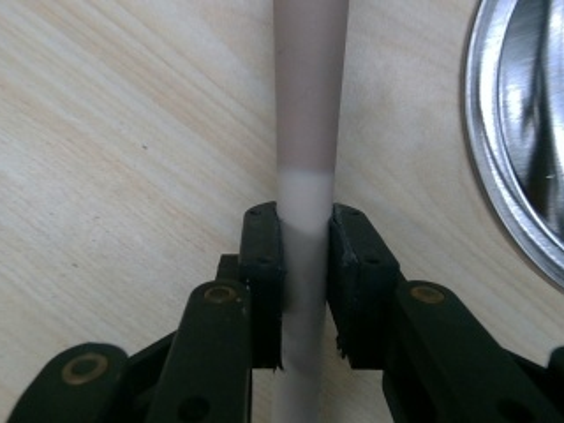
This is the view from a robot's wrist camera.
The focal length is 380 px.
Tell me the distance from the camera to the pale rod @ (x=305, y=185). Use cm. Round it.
8 centimetres
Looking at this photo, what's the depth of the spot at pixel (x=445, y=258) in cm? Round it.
12 centimetres
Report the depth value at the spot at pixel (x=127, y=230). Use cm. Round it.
12 centimetres
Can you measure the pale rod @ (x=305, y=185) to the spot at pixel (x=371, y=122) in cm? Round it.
5 centimetres
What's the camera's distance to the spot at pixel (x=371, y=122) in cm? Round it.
12 centimetres
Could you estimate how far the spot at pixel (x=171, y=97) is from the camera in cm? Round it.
12 centimetres
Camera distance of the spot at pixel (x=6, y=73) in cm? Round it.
12 centimetres
